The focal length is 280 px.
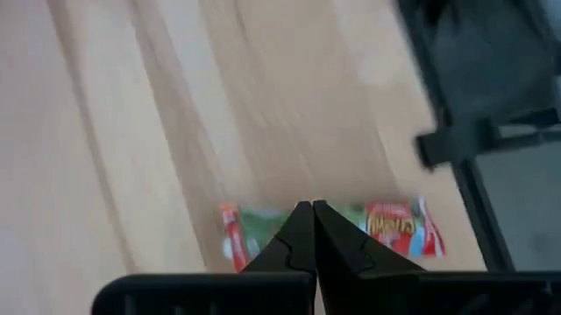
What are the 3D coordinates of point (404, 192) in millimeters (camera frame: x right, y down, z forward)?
(84, 22, 196)

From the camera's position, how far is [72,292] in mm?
171

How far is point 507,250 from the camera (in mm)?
200

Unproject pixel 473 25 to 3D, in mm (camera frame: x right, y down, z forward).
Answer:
(145, -102, 213)

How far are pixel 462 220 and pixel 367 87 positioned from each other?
0.380 ft

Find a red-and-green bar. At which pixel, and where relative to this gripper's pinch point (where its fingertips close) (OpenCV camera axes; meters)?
[385, 229], offset (0.053, 0.023, 0.064)

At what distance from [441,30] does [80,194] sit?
0.276 metres

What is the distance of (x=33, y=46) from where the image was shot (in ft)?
0.599

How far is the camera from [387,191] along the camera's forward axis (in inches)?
7.69

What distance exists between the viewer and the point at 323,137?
195 mm

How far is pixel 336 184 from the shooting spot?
192 mm

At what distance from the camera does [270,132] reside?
0.192 metres

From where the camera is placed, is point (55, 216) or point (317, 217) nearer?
point (317, 217)

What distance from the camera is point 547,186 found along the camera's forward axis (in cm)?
20.8

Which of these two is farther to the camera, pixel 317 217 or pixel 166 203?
pixel 166 203

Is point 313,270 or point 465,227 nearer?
point 313,270

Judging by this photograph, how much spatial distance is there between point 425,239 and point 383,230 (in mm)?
30

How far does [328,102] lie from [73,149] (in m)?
0.170
